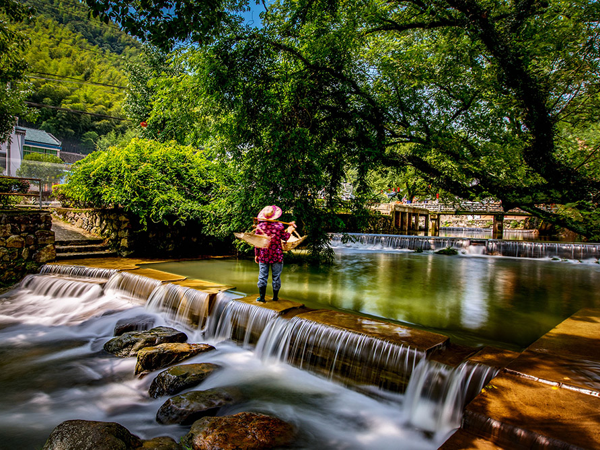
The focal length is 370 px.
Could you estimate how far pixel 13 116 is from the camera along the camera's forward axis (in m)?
20.4

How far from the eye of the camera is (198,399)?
188 inches

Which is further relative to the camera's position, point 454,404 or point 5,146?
point 5,146

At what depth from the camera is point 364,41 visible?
10.2 meters

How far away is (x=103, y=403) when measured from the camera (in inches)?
208

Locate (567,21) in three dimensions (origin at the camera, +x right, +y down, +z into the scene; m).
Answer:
(6.02, -4.58, 8.10)

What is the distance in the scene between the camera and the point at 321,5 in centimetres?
914

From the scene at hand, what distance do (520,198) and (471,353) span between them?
17.8 feet

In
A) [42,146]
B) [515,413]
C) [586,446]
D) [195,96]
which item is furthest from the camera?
[42,146]

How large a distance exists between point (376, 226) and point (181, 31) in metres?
26.5

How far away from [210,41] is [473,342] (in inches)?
291

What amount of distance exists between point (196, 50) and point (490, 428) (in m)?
9.49

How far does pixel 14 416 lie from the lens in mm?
4941

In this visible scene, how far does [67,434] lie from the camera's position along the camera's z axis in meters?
3.78

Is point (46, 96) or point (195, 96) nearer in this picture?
point (195, 96)

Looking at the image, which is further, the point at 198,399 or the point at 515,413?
the point at 198,399

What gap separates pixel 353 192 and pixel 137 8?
6.84 m

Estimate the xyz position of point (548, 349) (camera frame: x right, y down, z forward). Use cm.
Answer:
(312, 156, 453)

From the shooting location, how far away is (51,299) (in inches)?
381

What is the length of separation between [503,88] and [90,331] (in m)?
10.9

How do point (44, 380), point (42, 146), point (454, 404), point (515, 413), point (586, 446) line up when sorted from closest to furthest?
point (586, 446)
point (515, 413)
point (454, 404)
point (44, 380)
point (42, 146)

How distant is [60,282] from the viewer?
9975 millimetres

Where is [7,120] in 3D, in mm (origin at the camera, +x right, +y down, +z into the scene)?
(-15303, -5507, 20219)
